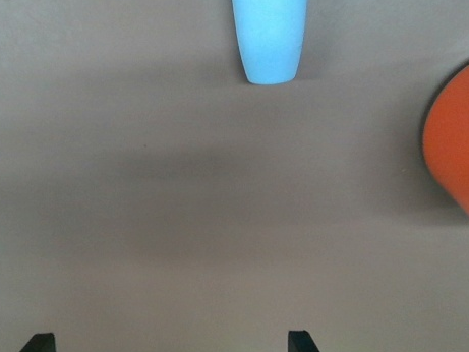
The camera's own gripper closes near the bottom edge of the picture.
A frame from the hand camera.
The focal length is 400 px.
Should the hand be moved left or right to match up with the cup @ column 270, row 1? right
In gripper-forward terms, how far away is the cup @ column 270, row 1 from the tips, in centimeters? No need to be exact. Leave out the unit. 23
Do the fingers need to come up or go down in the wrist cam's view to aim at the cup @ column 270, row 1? up
